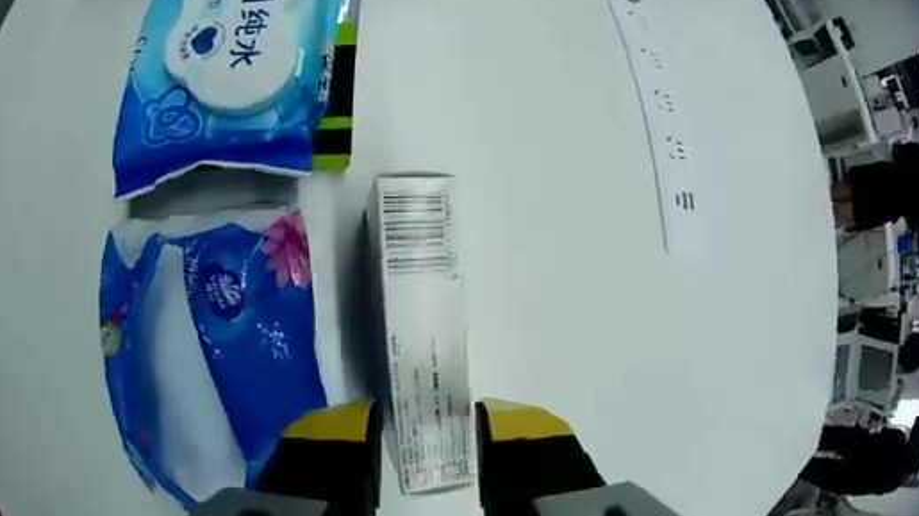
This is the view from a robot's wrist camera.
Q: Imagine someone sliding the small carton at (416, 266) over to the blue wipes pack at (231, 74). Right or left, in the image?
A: left
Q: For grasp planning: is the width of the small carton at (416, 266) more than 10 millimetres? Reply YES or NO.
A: YES
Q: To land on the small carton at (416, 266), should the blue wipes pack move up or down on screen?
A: down
